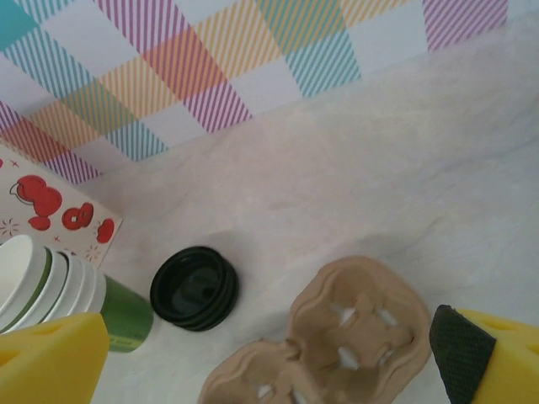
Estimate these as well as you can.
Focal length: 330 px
If you traced a finger across the picture starting from its right side, would it hit the carrier after the lid?
no
Moving leftward in the image from the carrier, is the gripper heading toward or away from the lid?
toward
